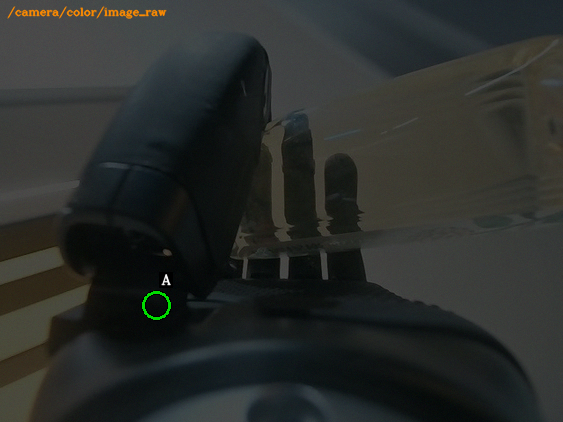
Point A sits 5.0 centimeters from the camera.
